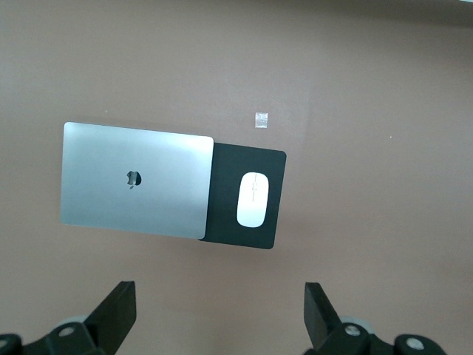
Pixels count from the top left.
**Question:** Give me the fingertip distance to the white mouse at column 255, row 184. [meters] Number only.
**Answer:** 0.431

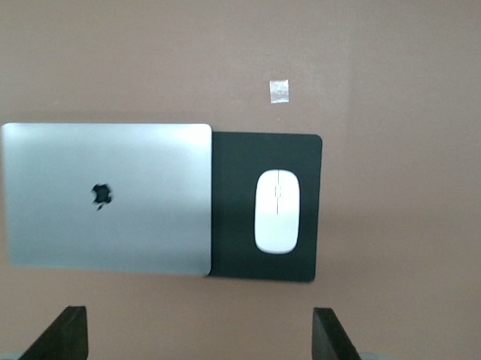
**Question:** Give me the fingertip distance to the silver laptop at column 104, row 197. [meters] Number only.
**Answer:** 0.407

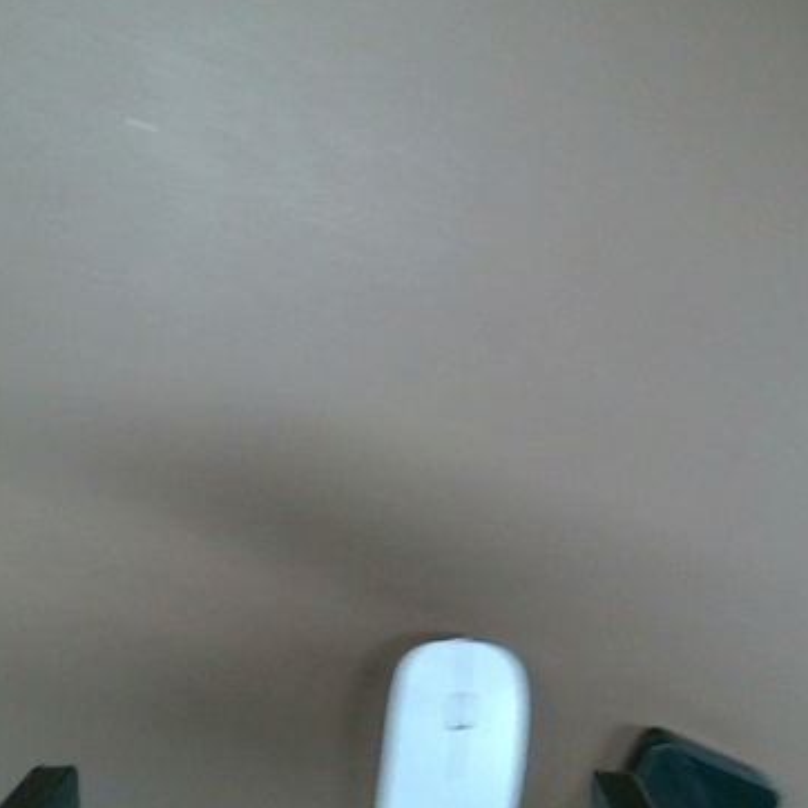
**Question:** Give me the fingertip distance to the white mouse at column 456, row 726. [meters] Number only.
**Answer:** 0.220

